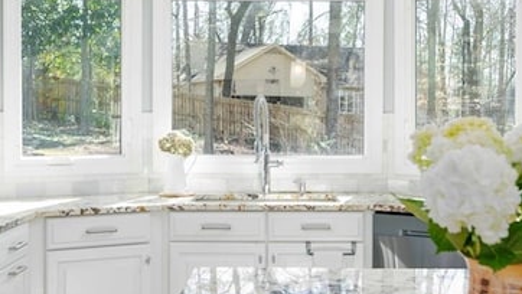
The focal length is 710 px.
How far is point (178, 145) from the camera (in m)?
3.86
